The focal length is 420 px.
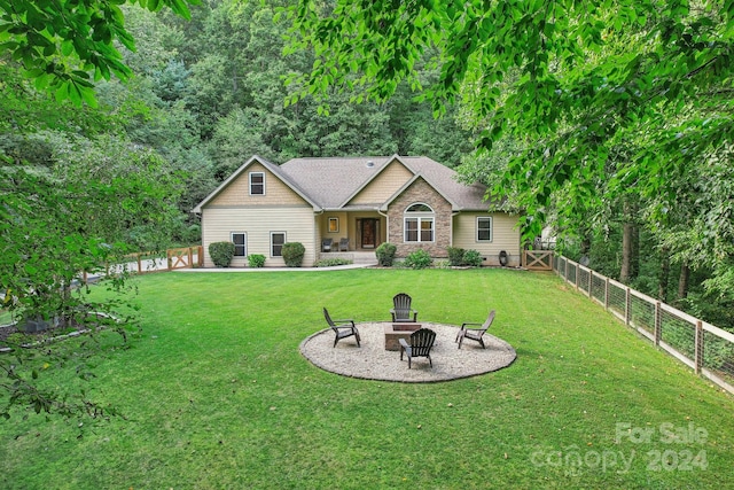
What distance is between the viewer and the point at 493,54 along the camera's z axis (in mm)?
3768

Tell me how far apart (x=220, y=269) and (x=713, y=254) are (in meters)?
21.4

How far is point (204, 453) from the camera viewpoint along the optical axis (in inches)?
205

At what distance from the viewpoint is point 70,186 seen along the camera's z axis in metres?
4.11

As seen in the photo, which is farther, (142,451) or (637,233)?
(637,233)

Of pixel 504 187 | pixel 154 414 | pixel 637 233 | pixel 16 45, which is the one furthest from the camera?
pixel 637 233

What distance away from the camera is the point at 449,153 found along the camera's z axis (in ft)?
137

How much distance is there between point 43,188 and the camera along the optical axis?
3666 mm

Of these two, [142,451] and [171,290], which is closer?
[142,451]

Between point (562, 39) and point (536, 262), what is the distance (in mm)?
19897

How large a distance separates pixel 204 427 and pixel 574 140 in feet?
18.9

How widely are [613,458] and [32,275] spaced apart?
6.21m

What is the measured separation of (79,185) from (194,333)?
7.01m

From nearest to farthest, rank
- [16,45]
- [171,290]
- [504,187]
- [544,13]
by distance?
[16,45]
[544,13]
[504,187]
[171,290]

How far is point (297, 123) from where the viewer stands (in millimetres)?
42000

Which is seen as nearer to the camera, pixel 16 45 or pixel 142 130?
pixel 16 45

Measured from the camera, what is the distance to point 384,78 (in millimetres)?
3941

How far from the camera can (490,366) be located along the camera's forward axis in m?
8.00

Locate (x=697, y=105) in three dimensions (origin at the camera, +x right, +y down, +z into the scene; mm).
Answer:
(3917, -1656, 4980)

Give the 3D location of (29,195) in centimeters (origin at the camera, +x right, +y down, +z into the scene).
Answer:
(-300, -44, 374)

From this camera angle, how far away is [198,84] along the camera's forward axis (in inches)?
1602

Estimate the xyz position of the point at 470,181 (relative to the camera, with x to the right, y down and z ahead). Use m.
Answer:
(5.97, -3.63, 24.20)

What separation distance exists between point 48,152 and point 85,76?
19.8 metres
